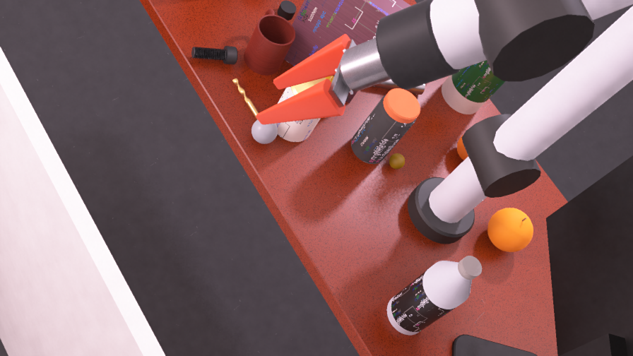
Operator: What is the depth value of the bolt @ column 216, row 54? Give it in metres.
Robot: 1.19 m.
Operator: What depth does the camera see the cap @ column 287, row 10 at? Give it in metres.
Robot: 1.31 m.
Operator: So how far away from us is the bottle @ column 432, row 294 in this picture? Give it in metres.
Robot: 0.97 m.
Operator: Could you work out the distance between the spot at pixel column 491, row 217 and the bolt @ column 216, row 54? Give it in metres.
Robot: 0.55 m.
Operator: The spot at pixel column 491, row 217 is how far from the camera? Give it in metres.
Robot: 1.22 m.
